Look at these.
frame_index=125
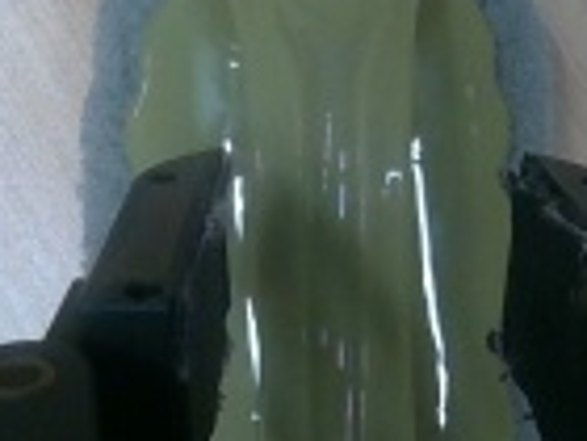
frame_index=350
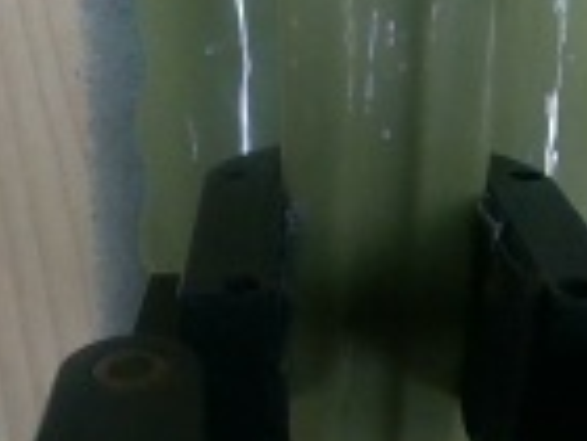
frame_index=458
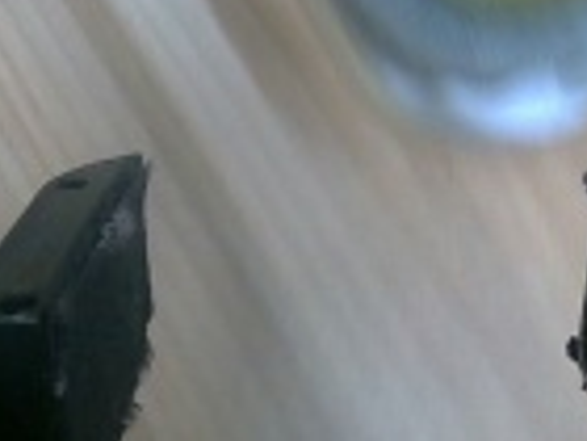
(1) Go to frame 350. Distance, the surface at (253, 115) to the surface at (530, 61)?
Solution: It comes to 1.1 inches.
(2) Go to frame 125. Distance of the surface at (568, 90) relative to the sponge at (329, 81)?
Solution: 2.6 inches or so.
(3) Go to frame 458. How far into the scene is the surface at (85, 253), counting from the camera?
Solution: Looks like 3.2 inches.
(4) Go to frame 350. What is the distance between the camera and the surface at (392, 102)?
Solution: I'd estimate 3.5 inches.
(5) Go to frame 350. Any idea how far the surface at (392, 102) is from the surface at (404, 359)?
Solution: It's about 1.0 inches.
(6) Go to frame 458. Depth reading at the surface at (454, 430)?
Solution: Around 8.3 inches.
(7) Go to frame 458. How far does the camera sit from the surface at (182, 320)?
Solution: That's 7.4 inches.
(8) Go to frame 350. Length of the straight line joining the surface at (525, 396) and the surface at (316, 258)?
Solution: Somewhere around 1.0 inches.
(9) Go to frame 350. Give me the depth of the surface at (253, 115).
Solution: About 3.8 inches from the camera.
